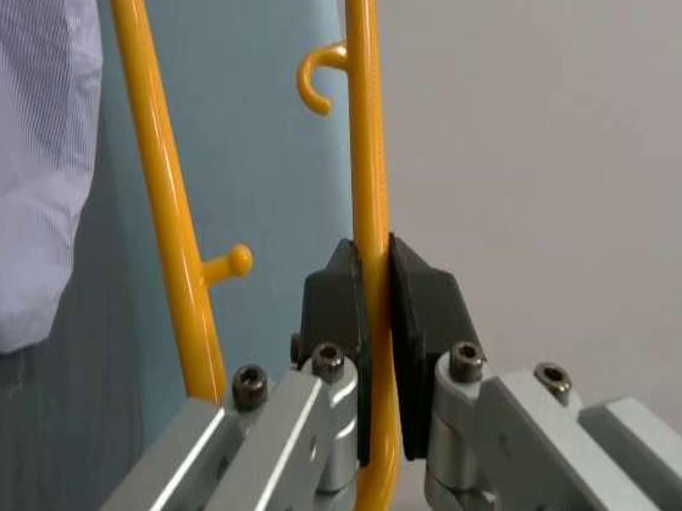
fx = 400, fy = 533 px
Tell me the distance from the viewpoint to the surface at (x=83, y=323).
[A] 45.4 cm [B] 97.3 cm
A
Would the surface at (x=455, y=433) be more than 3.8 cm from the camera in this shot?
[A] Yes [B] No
A
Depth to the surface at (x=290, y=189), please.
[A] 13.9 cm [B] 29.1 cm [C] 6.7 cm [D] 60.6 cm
D
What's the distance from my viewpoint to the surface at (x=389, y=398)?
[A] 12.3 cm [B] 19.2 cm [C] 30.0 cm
A
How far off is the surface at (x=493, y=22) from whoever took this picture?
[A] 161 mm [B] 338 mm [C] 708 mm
C
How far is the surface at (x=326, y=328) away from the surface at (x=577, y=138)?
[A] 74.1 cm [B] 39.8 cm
A
